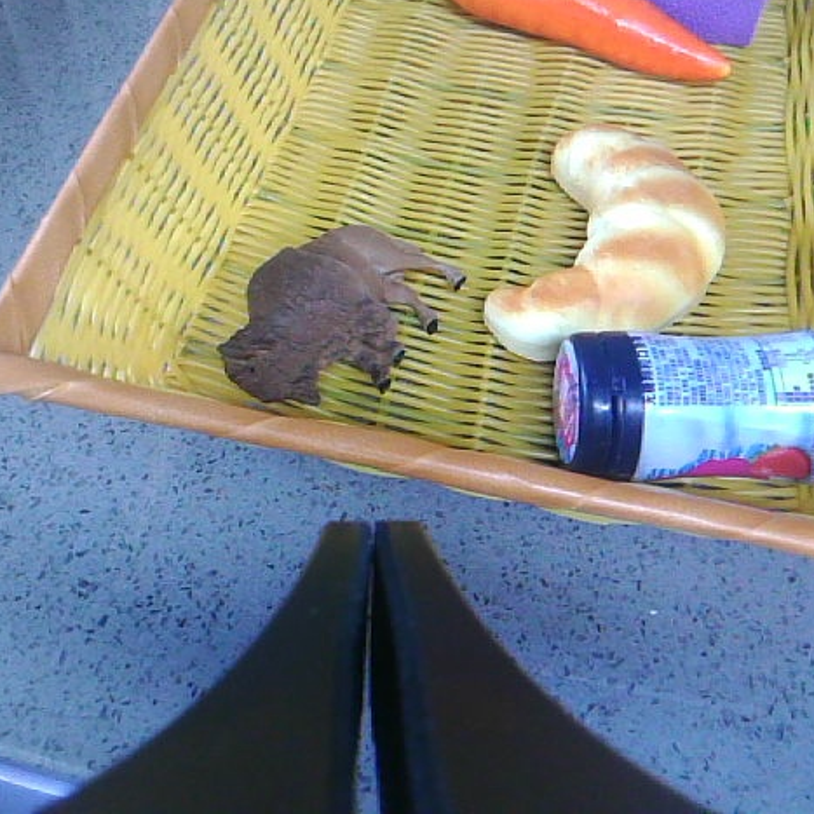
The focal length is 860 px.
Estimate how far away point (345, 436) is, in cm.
21.8
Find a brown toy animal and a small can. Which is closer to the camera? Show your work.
Brown toy animal: at (325, 314), depth ~ 28.7 cm
Small can: at (699, 408), depth ~ 25.5 cm
Compare the depths: 25.5 < 28.7
Closer: small can
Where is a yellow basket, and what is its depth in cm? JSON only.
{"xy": [133, 393], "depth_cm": 22.2}
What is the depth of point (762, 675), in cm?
26.3
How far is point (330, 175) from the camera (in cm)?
36.0
